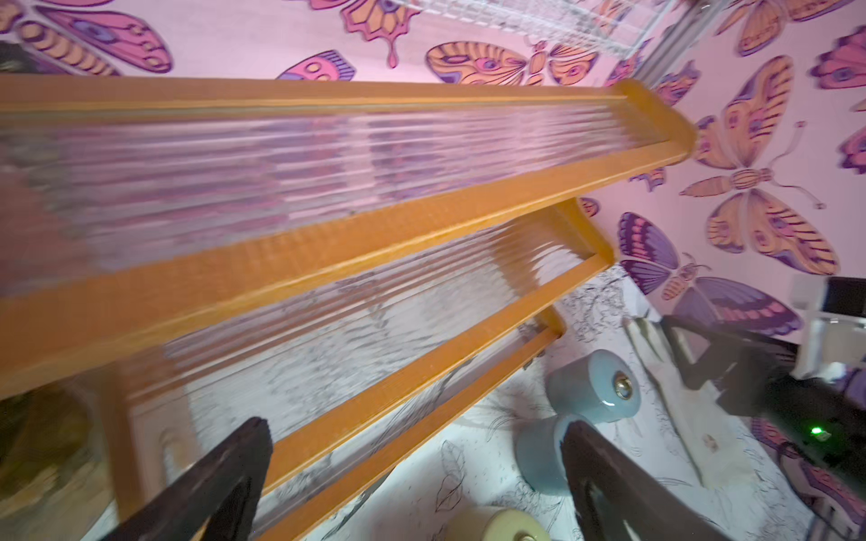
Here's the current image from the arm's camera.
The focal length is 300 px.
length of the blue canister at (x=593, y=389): 0.11m
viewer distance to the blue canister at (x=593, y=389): 0.37m
